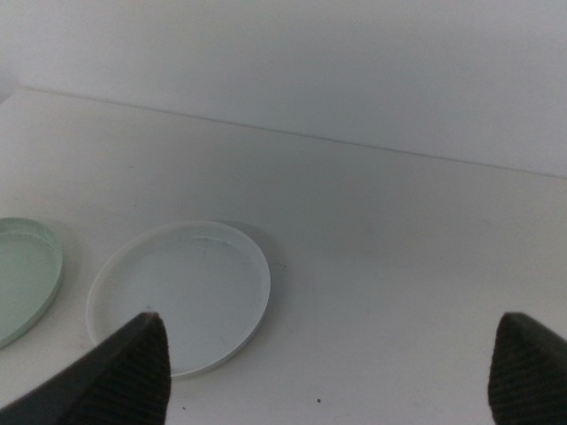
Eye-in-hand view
1. Given 110cm, is the point at (99, 177) nearer the camera than that? Reply YES or NO.
YES
2. What's the distance to the point at (385, 399) from the camera position in cm?
48.4cm
3. Tell me if the point at (393, 405) is beyond 100cm from the camera. Reply YES or NO.
NO
4. Is the point at (535, 206) or is the point at (558, 370) the farther one from the camera?
the point at (535, 206)
5. How far apart are the point at (99, 177) and the point at (393, 405) in real space, point to point in cm?
46.3cm
